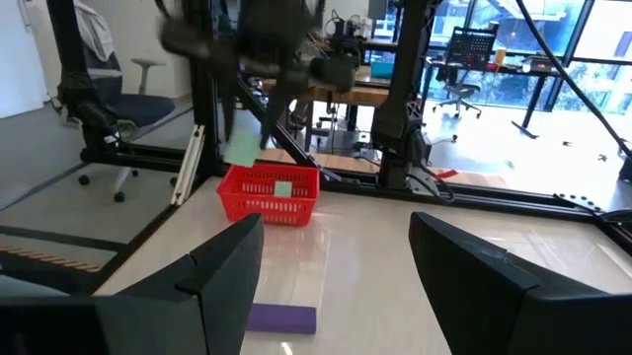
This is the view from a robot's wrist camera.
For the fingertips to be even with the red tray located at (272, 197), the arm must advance 33.2 cm.
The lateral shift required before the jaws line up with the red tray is 7.3 cm to the left.
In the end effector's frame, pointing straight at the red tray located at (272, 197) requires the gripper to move down.
